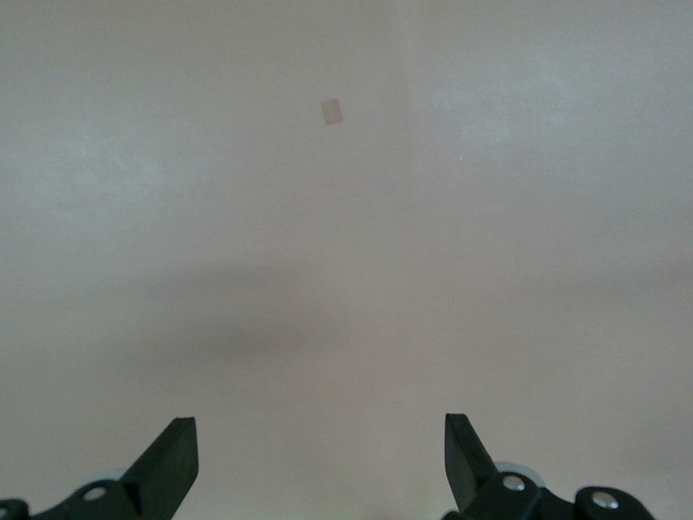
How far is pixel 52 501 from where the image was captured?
2.191ft

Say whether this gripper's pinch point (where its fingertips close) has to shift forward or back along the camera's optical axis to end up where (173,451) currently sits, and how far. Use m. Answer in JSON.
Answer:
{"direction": "back", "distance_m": 0.033}

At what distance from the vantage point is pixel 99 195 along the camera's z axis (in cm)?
56.5

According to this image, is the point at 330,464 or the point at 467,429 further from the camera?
the point at 330,464

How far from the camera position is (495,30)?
0.508m

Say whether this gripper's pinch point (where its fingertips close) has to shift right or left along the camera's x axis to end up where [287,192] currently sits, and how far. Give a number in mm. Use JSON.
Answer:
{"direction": "left", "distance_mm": 73}

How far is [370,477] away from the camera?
64.6 centimetres

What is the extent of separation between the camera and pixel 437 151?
1.775 feet

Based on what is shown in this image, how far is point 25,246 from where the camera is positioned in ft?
1.907

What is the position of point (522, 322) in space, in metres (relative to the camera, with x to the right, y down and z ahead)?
(0.242, 0.081, 0.585)

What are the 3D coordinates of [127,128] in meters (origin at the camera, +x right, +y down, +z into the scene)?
(-0.291, -0.178, 0.545)

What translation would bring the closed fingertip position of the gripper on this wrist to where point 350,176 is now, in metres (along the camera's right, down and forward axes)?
(0.011, -0.179, 0.388)

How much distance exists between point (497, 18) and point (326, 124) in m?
0.242

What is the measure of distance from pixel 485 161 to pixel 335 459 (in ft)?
1.593

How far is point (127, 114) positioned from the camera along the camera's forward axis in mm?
541

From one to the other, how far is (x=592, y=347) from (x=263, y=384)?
47.6 centimetres

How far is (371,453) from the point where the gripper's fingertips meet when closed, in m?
0.525

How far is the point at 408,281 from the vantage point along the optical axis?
1.899 feet

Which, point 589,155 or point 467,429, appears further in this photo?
point 589,155

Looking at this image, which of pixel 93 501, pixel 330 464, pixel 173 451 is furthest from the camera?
pixel 330 464

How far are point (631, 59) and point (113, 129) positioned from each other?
661 millimetres

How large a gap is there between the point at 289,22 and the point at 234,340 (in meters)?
0.429

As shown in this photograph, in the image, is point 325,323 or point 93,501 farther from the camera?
point 325,323

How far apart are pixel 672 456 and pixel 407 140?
609 millimetres

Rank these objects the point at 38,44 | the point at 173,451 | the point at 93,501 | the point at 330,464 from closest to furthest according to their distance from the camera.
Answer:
1. the point at 93,501
2. the point at 173,451
3. the point at 38,44
4. the point at 330,464

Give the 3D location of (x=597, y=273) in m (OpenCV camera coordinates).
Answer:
(0.337, 0.012, 0.567)

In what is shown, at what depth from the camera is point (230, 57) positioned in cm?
52.4
